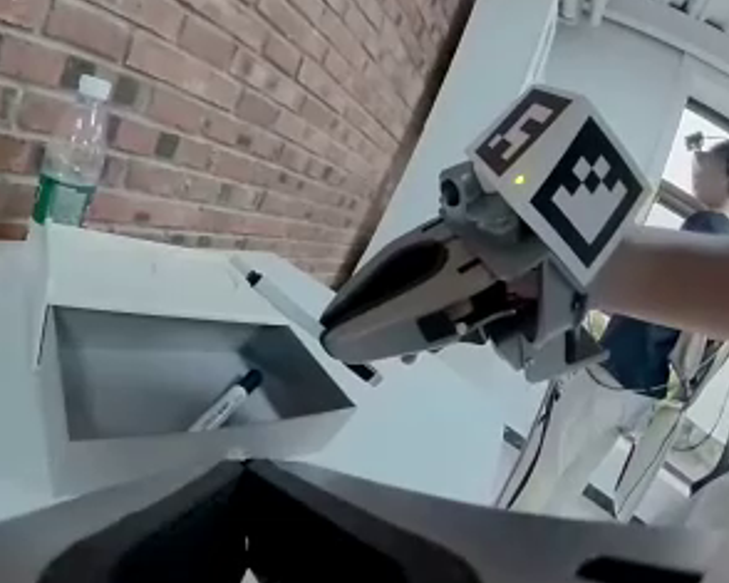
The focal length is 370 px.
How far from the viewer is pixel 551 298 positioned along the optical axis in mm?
194

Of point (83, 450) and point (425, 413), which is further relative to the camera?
point (425, 413)

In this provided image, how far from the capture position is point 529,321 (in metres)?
0.222

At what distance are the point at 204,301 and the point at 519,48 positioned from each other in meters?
1.359

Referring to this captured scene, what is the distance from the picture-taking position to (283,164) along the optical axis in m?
0.809

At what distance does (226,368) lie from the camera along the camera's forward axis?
13.94 inches

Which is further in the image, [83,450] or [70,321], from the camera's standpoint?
[70,321]

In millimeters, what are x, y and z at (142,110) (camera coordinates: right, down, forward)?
(-304, -267, 435)

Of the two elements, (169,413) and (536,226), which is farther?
(169,413)

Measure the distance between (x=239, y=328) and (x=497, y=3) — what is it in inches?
56.93

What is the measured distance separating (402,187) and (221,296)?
1.088m

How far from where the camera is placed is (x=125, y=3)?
328 millimetres

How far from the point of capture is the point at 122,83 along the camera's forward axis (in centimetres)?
38.6

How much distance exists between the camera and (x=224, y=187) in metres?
0.676

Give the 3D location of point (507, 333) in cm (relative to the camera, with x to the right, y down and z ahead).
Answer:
(8.8, 2.6, 23.8)

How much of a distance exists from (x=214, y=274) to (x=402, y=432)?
28.6cm

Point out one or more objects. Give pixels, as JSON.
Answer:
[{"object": "water bottle", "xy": [73, 162]}]

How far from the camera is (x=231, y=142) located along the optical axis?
632 millimetres
